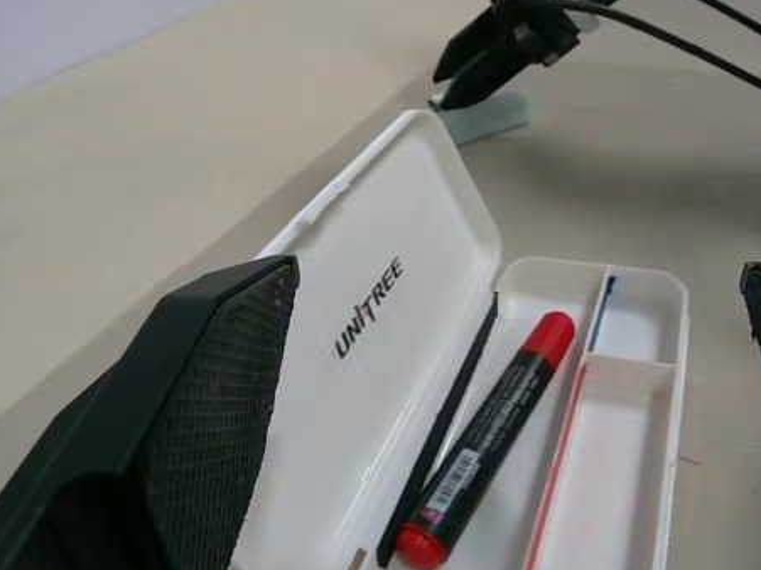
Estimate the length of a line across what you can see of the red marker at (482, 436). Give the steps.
Real size ≈ 1.6 cm
Endpoints: (466, 427), (506, 451)
Apparent size = √((506 − 466)² + (451 − 427)²) = 47 px
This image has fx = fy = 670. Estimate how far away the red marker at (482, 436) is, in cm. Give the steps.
Depth = focal length × real size / apparent size = 670 × 1.6 / 47 = 22.8 cm
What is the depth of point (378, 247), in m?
0.248
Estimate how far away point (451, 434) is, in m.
0.243
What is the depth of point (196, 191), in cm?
43.2
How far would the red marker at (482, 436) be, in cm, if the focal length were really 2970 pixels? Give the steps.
Depth = focal length × real size / apparent size = 2970 × 1.6 / 47 = 101.1 cm
